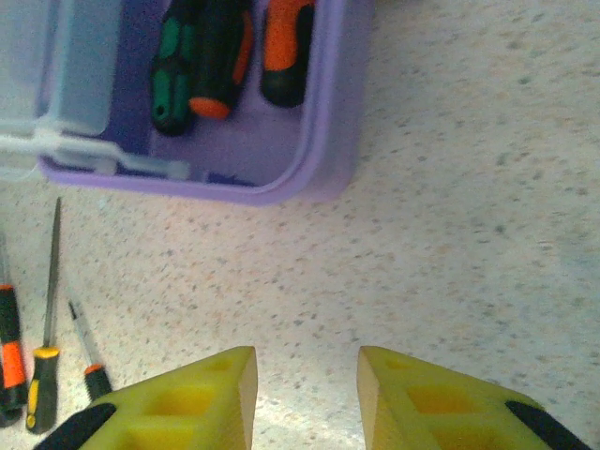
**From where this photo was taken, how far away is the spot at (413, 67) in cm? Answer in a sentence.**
Relative to the camera, the spot at (413, 67) sits at a depth of 18 cm.

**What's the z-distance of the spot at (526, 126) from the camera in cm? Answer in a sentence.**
The camera's distance to the spot at (526, 126) comes out to 16 cm.

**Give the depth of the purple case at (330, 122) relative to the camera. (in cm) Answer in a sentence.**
The estimated depth of the purple case at (330, 122) from the camera is 13 cm.

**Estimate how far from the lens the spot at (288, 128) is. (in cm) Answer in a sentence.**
The estimated depth of the spot at (288, 128) from the camera is 20 cm.

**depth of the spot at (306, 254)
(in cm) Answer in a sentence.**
Looking through the camera, the spot at (306, 254) is about 20 cm away.

